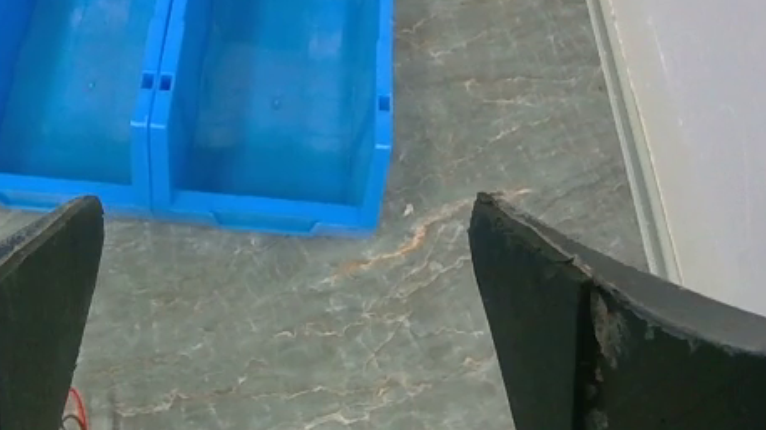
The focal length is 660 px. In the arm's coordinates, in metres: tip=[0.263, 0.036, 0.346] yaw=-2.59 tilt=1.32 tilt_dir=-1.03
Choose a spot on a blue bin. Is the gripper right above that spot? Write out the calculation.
Blue bin: pixel (271, 116)
Spot straight below the gripper: (267, 362)
Gap right in the image: about 0.003 m
Gap up in the image: about 0.188 m
Image right, in the arm's axes = (cos(yaw), sin(yaw)) = (cos(-2.59), sin(-2.59)) = (-0.852, -0.524)
Image up, in the arm's axes = (-sin(yaw), cos(yaw)) = (0.524, -0.852)
Move = gap right * image right + gap up * image up = 0.003 * (-0.852, -0.524) + 0.188 * (0.524, -0.852) = (0.096, -0.162) m
Target = tip + move = (0.263, 0.036) + (0.096, -0.162) = (0.359, -0.126) m
Distance to move = sqrt(0.096^2 + (-0.162)^2) = 0.188 m
Lined up (within 0.02 m)? 0.188 >= 0.02, so no
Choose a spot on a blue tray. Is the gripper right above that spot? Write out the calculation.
Blue tray: pixel (30, 86)
Spot straight below the gripper: (267, 362)
Gap right in the image: about -0.191 m
Gap up in the image: about 0.213 m
Image right, in the arm's axes = (cos(yaw), sin(yaw)) = (cos(-2.59), sin(-2.59)) = (-0.852, -0.524)
Image up, in the arm's axes = (-sin(yaw), cos(yaw)) = (0.524, -0.852)
Move = gap right * image right + gap up * image up = -0.191 * (-0.852, -0.524) + 0.213 * (0.524, -0.852) = (0.274, -0.081) m
Target = tip + move = (0.263, 0.036) + (0.274, -0.081) = (0.537, -0.045) m
Distance to move = sqrt(0.274^2 + (-0.081)^2) = 0.286 m
Lined up (within 0.02 m)? 0.286 >= 0.02, so no
